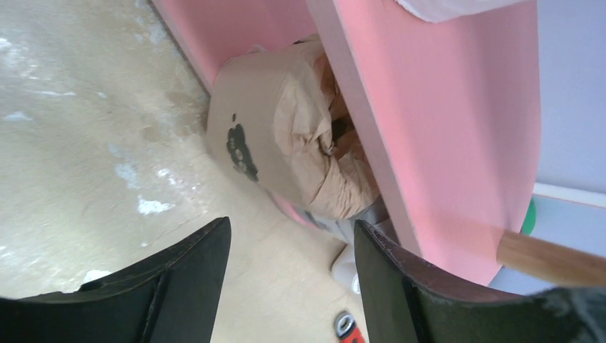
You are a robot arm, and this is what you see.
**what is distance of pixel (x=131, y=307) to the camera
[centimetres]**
about 6.3 centimeters

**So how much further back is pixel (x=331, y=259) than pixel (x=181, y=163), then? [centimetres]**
about 14.1 centimeters

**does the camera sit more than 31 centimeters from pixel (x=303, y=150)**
no

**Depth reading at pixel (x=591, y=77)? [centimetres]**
about 40.0 centimeters

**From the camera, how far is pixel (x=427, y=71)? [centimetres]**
about 15.0 centimeters

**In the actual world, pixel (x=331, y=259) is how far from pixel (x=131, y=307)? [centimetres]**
about 37.2 centimeters

